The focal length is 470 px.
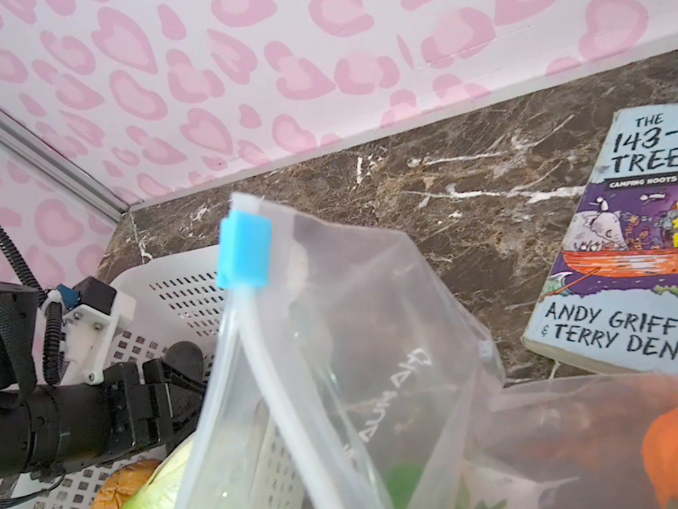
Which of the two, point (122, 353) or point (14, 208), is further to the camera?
point (14, 208)

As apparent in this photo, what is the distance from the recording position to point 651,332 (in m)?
0.265

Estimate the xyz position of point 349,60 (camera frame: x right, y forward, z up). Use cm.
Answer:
(1.5, 53.3, 19.3)

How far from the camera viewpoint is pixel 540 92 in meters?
0.453

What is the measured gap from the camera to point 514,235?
0.386 meters

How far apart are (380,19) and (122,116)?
0.398m

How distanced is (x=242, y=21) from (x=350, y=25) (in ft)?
0.384

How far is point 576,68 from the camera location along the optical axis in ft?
1.453

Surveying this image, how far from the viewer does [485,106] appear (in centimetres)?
48.7

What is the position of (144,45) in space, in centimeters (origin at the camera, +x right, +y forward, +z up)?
(-21.7, 59.0, 21.9)

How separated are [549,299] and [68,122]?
2.315 feet

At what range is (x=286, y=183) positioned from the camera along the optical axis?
61.6 cm

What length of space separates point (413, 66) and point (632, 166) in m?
0.260

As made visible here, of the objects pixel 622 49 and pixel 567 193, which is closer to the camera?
pixel 567 193

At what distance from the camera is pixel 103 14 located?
0.572 metres

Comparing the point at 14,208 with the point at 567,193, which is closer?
the point at 567,193

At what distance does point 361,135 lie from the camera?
1.901ft

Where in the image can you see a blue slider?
(243, 249)

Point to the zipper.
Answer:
(299, 441)
